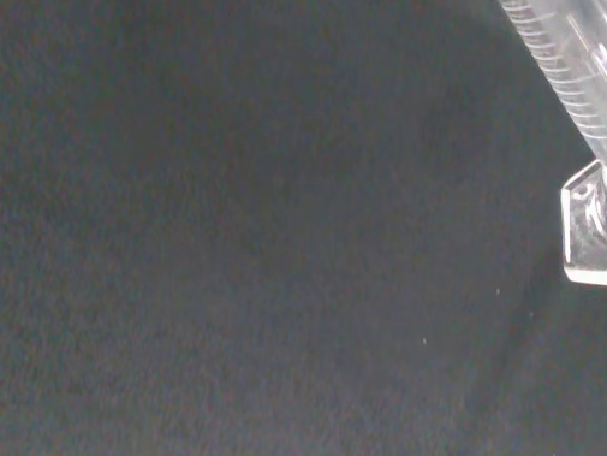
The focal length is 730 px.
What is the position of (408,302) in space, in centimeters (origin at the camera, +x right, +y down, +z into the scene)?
(4.3, 3.1, 30.0)

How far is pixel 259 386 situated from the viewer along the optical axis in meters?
0.292

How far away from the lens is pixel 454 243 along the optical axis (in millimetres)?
301

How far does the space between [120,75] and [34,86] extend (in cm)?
3.1

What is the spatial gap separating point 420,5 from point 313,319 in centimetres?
13.2

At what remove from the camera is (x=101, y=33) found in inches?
10.74

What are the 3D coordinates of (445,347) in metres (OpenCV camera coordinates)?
(0.059, 0.049, 0.304)

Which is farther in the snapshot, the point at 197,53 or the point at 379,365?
the point at 379,365

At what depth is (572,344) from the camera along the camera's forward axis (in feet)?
1.027

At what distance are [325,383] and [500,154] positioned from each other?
0.387 ft

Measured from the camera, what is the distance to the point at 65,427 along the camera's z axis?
28.0 centimetres

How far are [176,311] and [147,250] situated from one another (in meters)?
0.026

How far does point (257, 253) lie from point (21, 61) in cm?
11.1

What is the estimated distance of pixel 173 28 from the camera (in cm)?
27.7

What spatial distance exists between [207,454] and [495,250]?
0.467 feet

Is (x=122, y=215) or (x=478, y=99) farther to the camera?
(x=478, y=99)

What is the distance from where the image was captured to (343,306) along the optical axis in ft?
0.969

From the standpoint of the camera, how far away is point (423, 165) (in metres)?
0.297

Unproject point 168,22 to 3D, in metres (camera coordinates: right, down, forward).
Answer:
(-0.050, -0.077, 0.277)

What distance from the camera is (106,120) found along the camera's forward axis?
0.903 feet
